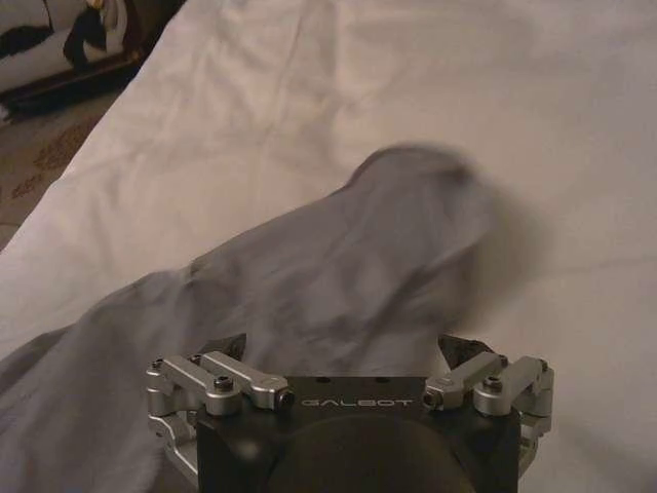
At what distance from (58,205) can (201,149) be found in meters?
0.229

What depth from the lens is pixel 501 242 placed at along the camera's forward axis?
33.7cm

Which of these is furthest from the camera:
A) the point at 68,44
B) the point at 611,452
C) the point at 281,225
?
the point at 68,44

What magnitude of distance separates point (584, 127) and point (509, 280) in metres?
0.190

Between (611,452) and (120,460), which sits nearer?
(611,452)

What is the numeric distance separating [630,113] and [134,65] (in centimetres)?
294.1

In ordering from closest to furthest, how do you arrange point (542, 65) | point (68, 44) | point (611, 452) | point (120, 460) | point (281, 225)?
point (611, 452), point (120, 460), point (281, 225), point (542, 65), point (68, 44)

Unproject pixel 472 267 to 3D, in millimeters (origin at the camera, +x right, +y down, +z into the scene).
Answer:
(122, 15, 328)

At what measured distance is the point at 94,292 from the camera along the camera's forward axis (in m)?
0.449

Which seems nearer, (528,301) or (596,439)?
(596,439)

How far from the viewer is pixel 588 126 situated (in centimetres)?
38.0

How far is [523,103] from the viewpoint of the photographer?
1.405 feet

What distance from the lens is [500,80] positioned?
0.470 m

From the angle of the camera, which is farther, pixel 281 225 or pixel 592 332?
pixel 281 225

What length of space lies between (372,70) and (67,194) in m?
0.484

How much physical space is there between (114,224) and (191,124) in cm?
21.6

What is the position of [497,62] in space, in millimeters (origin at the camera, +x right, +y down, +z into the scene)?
(219, -237, 503)

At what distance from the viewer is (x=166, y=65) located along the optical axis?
0.905m

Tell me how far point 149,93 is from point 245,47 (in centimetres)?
21.7

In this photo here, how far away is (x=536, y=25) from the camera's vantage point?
1.778 feet

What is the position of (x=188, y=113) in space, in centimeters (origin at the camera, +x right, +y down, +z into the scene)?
(-22.7, -22.8, 67.2)

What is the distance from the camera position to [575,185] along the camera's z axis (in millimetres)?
346

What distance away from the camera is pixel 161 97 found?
0.768 meters
